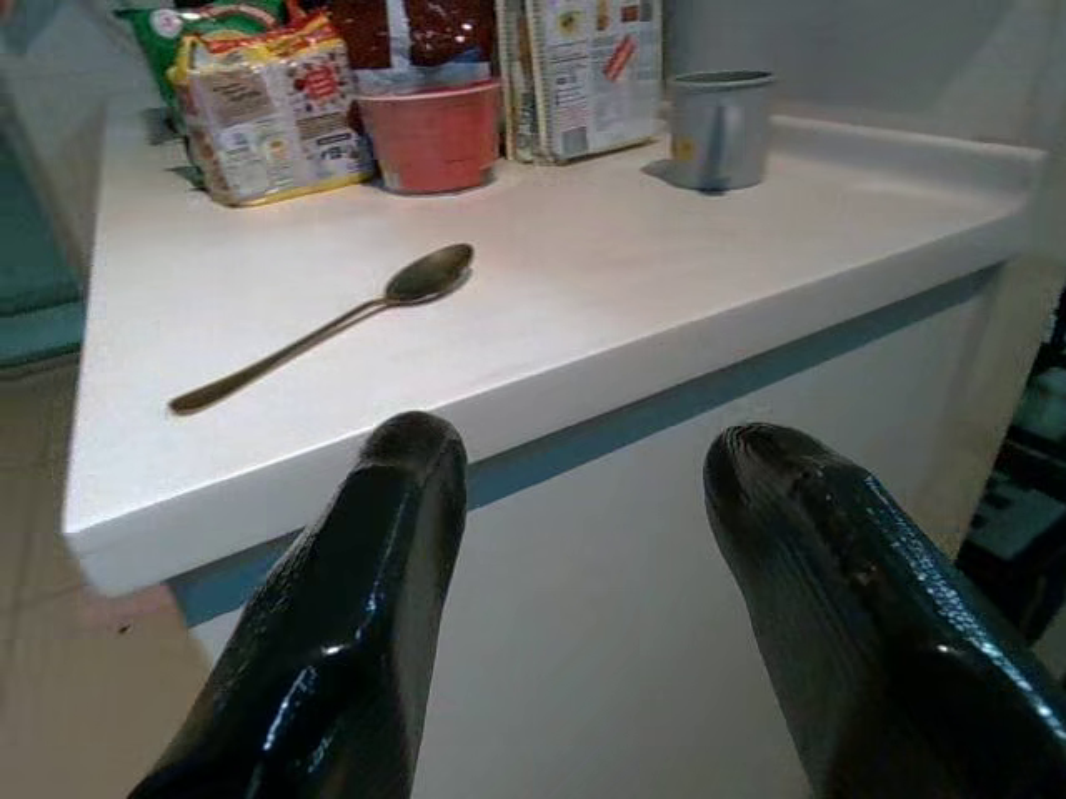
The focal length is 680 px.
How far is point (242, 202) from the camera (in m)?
0.594
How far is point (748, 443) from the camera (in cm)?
9.2
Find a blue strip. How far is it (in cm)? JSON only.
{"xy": [217, 590], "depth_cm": 27.8}
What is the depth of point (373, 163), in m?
0.642
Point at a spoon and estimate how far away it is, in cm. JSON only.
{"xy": [438, 273], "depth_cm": 38.6}
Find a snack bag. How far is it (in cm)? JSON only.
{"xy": [264, 100], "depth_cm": 57.1}
